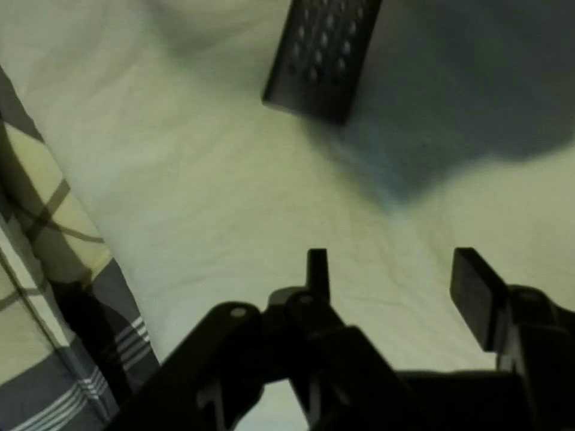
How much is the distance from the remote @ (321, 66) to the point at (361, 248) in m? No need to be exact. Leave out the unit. 0.12
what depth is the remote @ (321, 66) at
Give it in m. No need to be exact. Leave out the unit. 0.24
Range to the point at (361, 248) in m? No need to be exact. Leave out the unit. 0.29
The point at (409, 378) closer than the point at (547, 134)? yes
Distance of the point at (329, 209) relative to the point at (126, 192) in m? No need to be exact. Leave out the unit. 0.14
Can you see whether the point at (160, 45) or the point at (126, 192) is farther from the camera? point at (126, 192)
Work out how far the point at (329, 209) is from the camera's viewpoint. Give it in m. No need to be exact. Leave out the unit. 0.29
